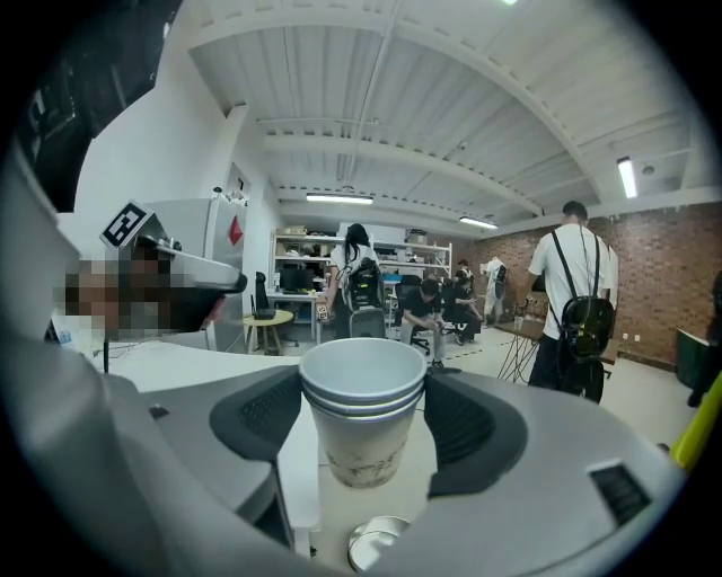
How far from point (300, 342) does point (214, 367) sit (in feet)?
7.72

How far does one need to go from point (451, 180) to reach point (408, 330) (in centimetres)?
275.2

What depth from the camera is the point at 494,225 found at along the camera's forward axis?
3486 mm

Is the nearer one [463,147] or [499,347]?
[463,147]

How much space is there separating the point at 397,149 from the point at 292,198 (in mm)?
2424

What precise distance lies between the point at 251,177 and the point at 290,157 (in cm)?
97.6

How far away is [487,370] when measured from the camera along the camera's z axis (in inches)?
71.00

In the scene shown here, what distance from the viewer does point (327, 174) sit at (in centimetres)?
275.4

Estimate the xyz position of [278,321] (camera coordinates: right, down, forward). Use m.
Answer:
(-0.737, 0.318, 1.397)

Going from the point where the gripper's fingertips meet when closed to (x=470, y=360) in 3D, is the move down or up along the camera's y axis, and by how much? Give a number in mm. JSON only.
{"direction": "down", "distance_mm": 1034}

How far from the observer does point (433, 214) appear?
391.6 centimetres

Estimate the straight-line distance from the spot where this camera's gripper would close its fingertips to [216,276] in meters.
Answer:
0.16

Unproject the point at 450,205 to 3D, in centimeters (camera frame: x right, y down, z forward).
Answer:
(215.0, -194.2, 364.1)

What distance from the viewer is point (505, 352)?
2.24m

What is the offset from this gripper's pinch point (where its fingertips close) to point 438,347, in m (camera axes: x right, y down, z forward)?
(0.959, 0.721, 1.848)

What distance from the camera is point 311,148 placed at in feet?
5.96

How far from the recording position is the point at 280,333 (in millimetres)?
2999

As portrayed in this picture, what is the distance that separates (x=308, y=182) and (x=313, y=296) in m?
2.28

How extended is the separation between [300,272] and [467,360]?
10.359 feet

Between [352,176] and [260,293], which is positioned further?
[352,176]

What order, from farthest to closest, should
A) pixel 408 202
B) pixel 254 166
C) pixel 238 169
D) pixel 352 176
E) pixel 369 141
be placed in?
pixel 408 202 > pixel 352 176 > pixel 369 141 > pixel 254 166 > pixel 238 169

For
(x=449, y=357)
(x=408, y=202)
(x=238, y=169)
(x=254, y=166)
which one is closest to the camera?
(x=238, y=169)

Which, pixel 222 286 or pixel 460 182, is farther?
pixel 460 182

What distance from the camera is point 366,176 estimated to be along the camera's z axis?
9.235ft

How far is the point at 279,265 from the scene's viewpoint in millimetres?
3587

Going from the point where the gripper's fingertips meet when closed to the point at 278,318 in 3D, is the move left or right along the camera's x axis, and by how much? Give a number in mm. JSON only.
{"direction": "left", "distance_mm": 774}

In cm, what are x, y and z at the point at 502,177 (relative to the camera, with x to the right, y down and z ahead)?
(241.5, -186.1, 213.2)
